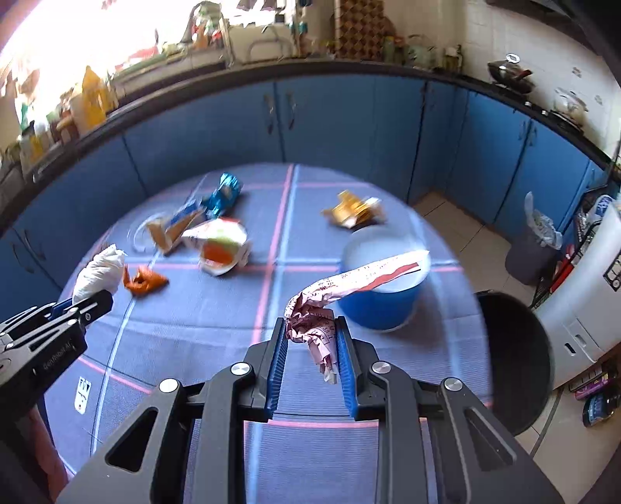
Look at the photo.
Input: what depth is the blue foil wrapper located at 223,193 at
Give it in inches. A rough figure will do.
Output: 12 in.
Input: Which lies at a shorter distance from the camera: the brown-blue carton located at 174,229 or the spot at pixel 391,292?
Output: The spot at pixel 391,292.
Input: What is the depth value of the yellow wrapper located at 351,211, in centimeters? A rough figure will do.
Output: 28 cm.
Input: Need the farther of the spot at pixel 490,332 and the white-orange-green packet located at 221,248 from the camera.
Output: The spot at pixel 490,332.
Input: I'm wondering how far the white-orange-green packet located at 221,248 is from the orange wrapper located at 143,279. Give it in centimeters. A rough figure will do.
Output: 11 cm.
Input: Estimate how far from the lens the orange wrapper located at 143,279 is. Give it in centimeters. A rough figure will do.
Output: 23 cm.
